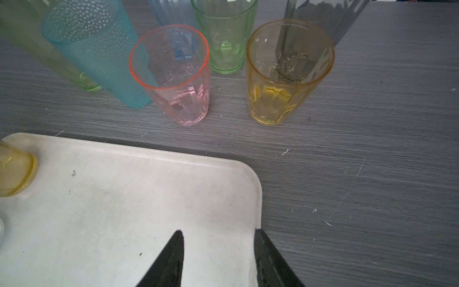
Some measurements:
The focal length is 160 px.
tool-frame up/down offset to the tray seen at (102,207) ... Down 0.07 meters.
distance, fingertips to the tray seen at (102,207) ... 0.19 meters.
